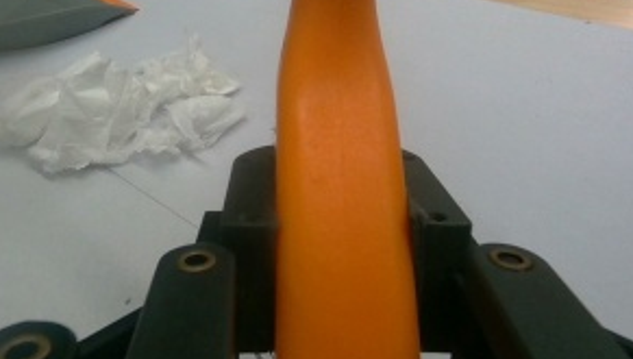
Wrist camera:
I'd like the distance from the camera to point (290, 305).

74 mm

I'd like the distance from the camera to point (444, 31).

357 mm

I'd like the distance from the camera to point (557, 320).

61 mm

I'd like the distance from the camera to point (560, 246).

225 mm

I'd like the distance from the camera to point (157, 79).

320 mm

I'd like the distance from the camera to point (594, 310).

203 mm

